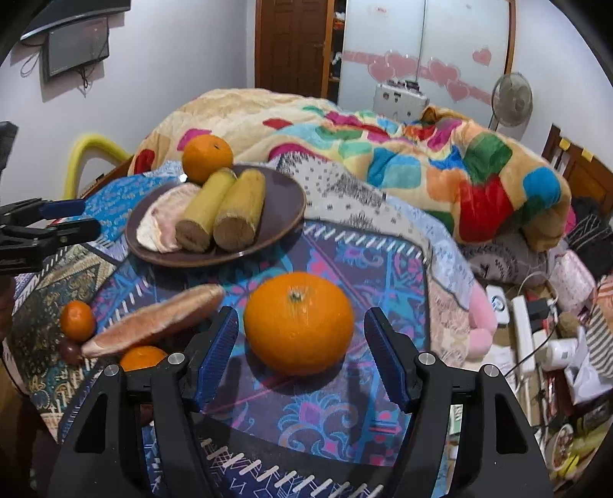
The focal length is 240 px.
Q1. If a sensor reports each object's distance from the lens in meters, which reading would be lower, the large orange @ (299, 322) or the pomelo wedge?
A1. the large orange

Q2. If the large orange @ (299, 322)'s image x-coordinate (increasing rightward) were mistakenly reported using the pomelo wedge's, would the value be too large or too small?
A2. too small

Q3. Which statement about distance from the camera is false: the pomelo wedge is nearer or the large orange @ (299, 322) is nearer?
A3. the pomelo wedge is nearer

Q4. As a shutter curtain closes across the frame starting from the right, which is hidden last, the pomelo wedge or the large orange @ (299, 322)?
A4. the pomelo wedge

